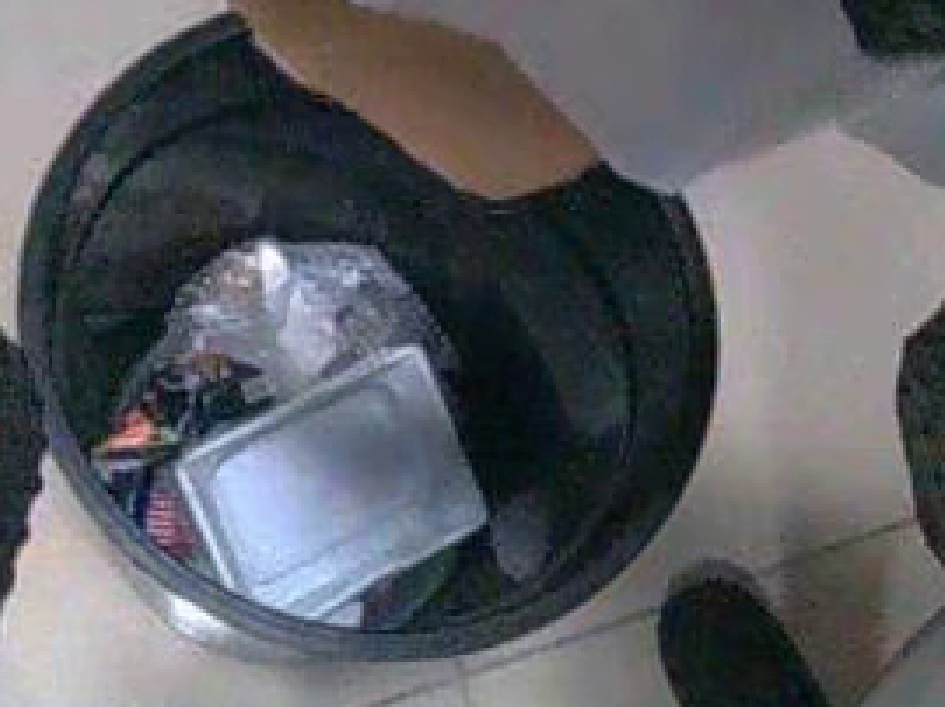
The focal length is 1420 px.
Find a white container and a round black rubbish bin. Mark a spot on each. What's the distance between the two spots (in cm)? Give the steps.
White container: pixel (337, 491), depth ≈ 67.7 cm
Round black rubbish bin: pixel (568, 299), depth ≈ 61.7 cm
Gap in the image plane ≈ 13.7 cm
Depth gap = 67.7 - 61.7 = 6.0 cm
Total distance = √(gap in the image plane² + depth gap²) = √(13.7² + 6.0²) = 15.0 cm
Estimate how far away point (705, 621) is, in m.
0.695
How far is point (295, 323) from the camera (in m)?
0.690
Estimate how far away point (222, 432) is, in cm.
66.6
